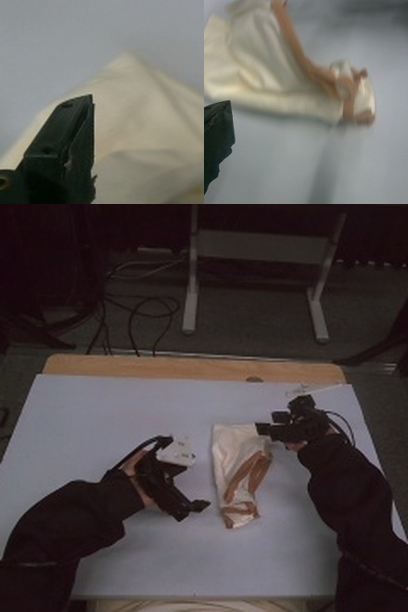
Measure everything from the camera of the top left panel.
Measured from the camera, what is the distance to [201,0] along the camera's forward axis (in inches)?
10.00

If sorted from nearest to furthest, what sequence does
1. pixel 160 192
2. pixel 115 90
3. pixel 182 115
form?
pixel 160 192 < pixel 182 115 < pixel 115 90

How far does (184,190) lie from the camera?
0.600 feet

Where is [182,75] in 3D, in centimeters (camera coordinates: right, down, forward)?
(5.4, -1.7, 22.2)

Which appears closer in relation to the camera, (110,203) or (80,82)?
(110,203)

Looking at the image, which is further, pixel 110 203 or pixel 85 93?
pixel 85 93

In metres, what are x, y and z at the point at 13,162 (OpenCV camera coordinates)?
(-0.054, 0.037, 0.216)

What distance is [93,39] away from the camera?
257 millimetres

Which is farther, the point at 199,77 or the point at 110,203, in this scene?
the point at 199,77

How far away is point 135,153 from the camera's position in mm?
201

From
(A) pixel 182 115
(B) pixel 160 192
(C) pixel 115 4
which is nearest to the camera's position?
(B) pixel 160 192

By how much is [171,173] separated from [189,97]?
5.1 centimetres

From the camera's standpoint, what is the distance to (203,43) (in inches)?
9.15

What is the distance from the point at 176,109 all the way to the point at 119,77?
4.6cm

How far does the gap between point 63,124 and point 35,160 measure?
0.015m

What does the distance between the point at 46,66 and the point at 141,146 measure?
9.7 centimetres

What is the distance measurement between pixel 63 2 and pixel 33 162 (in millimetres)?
234

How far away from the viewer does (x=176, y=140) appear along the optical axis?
0.654ft

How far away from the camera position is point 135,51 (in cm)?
24.2

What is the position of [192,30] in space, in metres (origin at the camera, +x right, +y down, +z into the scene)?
(0.065, -0.051, 0.241)

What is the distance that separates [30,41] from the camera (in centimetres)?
27.0

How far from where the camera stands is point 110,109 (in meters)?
0.221

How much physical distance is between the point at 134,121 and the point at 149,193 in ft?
0.153
